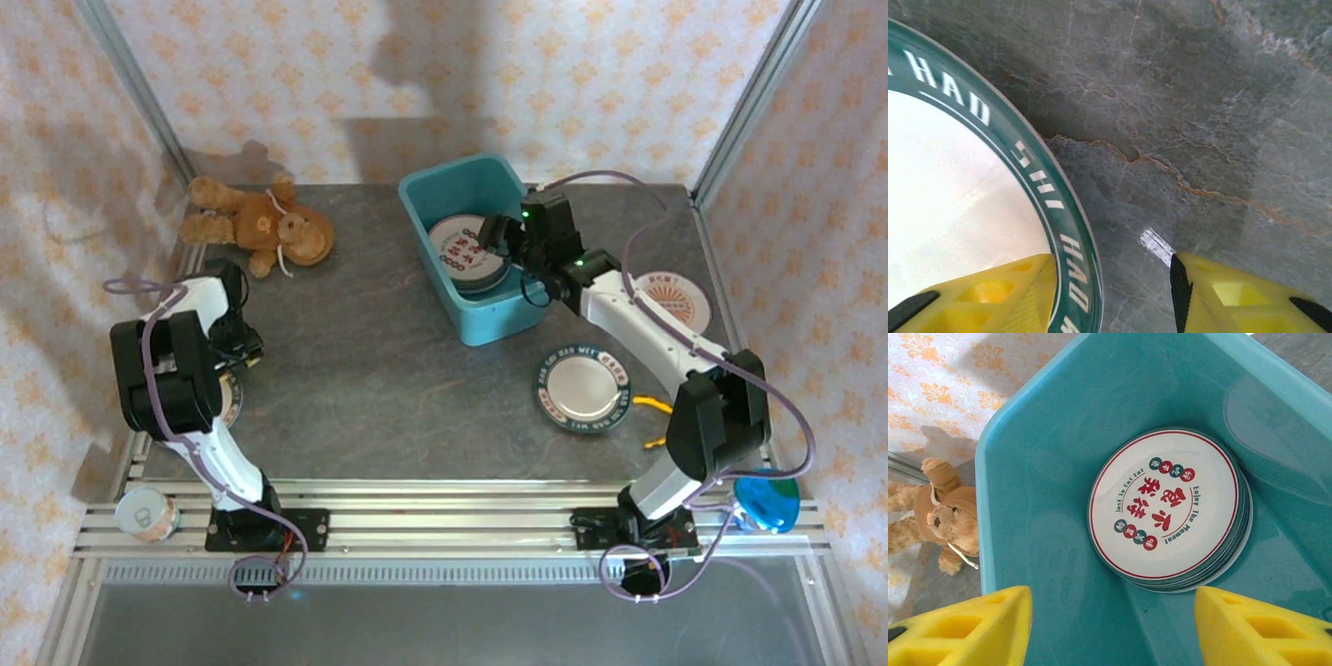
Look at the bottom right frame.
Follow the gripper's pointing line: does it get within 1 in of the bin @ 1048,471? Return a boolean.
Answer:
False
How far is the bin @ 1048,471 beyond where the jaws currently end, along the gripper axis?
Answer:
Estimated 0.223 m.
